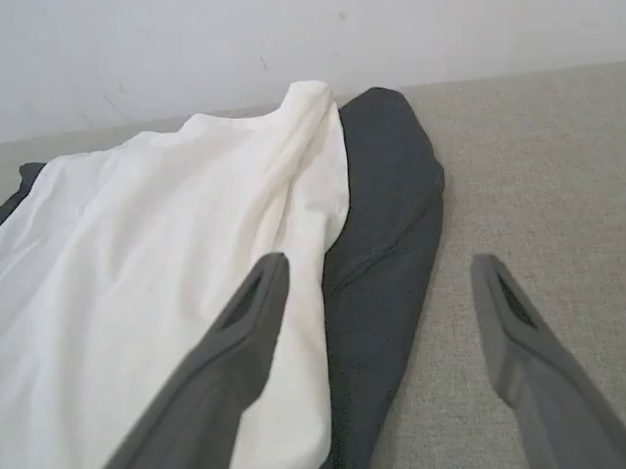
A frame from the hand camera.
**Question:** Is the spot at (70,75) located more distant from the camera compared to the spot at (206,364)?
**Answer:** Yes

**Question:** Is the spot at (297,16) located more distant from the camera compared to the spot at (245,357)?
**Answer:** Yes

**Question:** Is the spot at (73,383) located more distant from the camera compared to the spot at (343,371)?
**Answer:** Yes

